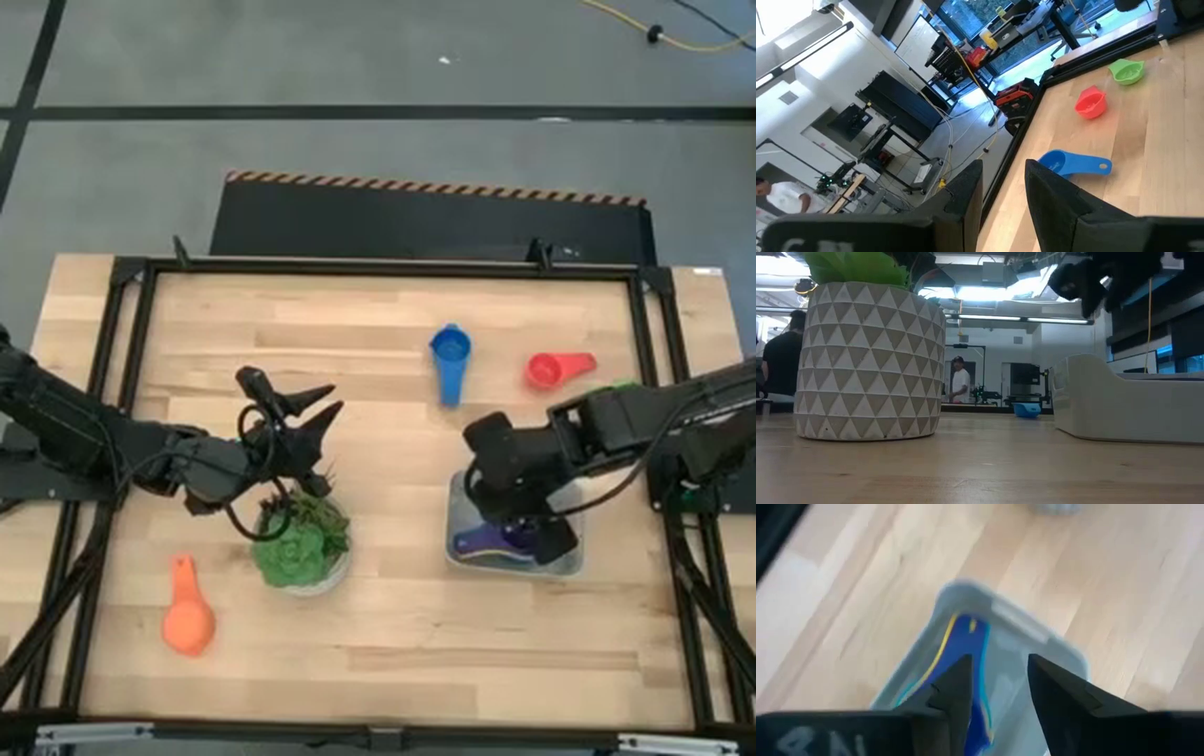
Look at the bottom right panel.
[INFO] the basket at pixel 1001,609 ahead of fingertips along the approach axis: 8.7 cm
